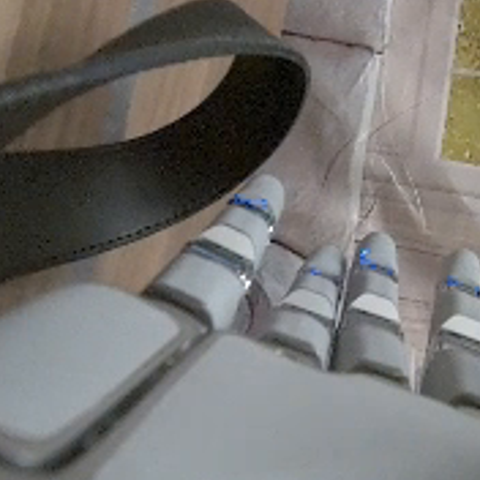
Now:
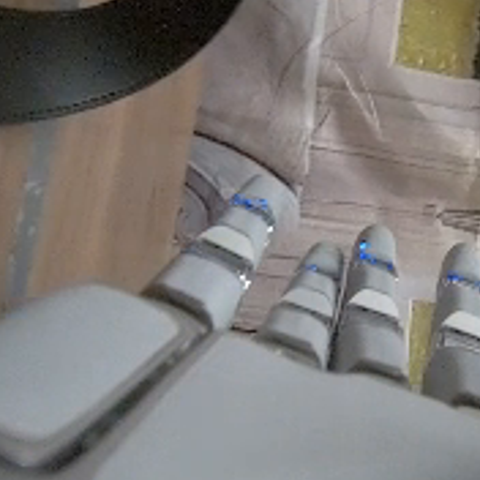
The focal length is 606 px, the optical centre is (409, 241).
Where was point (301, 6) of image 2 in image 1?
[348, 103]
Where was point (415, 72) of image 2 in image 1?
[462, 165]
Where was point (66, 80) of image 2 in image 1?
[104, 215]
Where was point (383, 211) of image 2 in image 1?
[428, 306]
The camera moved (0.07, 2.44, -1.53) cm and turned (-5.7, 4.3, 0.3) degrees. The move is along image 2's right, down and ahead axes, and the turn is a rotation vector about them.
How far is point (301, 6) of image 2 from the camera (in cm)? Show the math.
Match in image 1: (348, 103)
Lens distortion: small, but non-square pixels can throw off triangulation
Depth ≈ 51.9 cm
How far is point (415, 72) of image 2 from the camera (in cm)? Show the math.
Match in image 1: (462, 165)
Lens distortion: small, but non-square pixels can throw off triangulation
Depth ≈ 52.7 cm
